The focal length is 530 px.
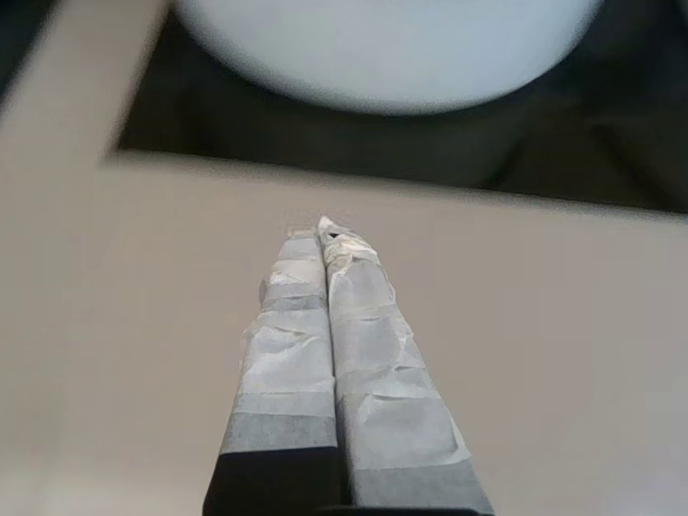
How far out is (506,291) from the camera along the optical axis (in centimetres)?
29.7

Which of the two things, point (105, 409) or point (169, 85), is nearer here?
point (105, 409)

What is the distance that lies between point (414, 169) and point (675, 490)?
20.8 centimetres

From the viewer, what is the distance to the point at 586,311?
0.970ft

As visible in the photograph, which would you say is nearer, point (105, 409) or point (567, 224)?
point (105, 409)

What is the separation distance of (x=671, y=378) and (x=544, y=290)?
0.236ft

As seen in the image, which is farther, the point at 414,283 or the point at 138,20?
the point at 138,20

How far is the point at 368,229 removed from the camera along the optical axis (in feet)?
1.005

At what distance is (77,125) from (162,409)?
19.8cm

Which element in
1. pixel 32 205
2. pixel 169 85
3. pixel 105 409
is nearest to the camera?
pixel 105 409

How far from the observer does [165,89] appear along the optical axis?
13.62 inches

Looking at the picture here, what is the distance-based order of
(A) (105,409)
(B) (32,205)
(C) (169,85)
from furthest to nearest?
(C) (169,85)
(B) (32,205)
(A) (105,409)

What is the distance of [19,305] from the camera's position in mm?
256

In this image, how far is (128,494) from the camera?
0.217 m

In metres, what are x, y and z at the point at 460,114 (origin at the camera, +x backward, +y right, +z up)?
(-0.362, 0.076, 0.095)

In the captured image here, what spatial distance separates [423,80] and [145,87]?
0.599ft

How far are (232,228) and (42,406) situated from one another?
0.134 metres

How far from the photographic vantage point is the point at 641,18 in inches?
17.27

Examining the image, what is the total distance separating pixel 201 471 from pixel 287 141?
20.2cm

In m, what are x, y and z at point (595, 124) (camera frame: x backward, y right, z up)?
(-0.370, 0.165, 0.088)

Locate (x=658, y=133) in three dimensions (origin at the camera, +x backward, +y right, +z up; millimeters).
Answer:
(-372, 205, 82)

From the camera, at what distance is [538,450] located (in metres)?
0.253

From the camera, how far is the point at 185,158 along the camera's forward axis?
12.50 inches
